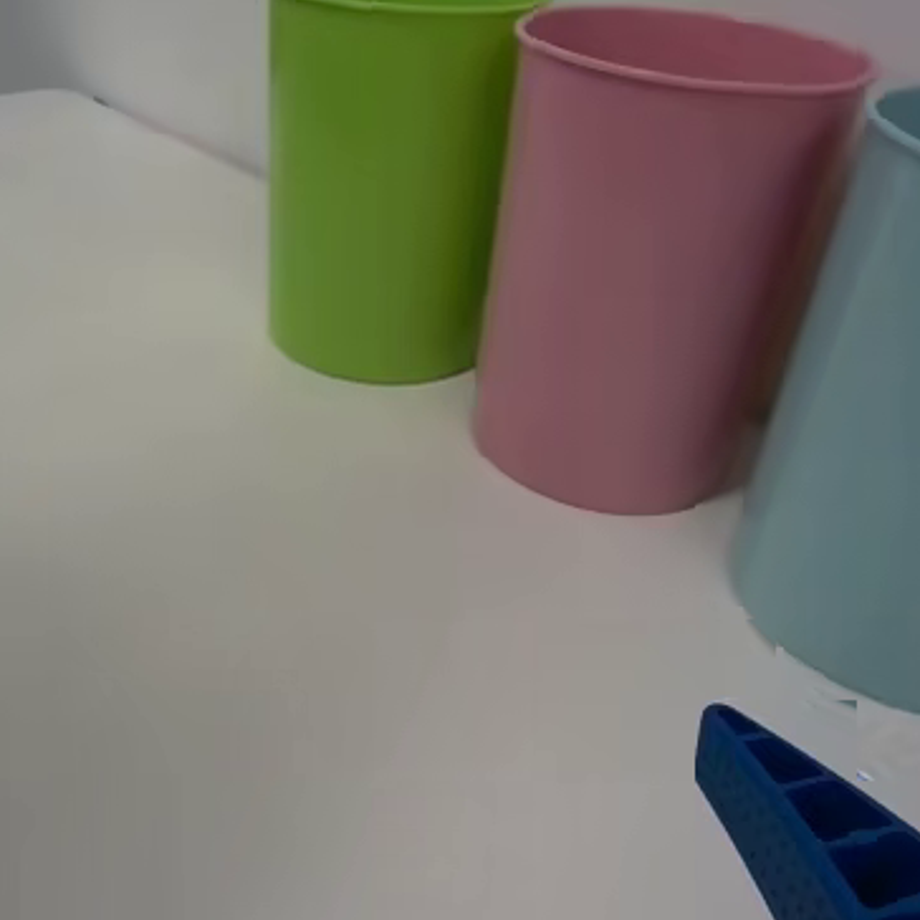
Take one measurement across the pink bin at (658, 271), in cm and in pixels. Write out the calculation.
Actual size: about 26.8 cm
Opposite edges: (637, 514), (700, 13)
Size in pixels = sqrt((700 - 637)^2 + (514 - 13)^2) = 505 px
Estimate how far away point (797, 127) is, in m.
0.409
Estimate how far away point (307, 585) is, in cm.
46.7
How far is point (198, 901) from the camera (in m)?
0.334
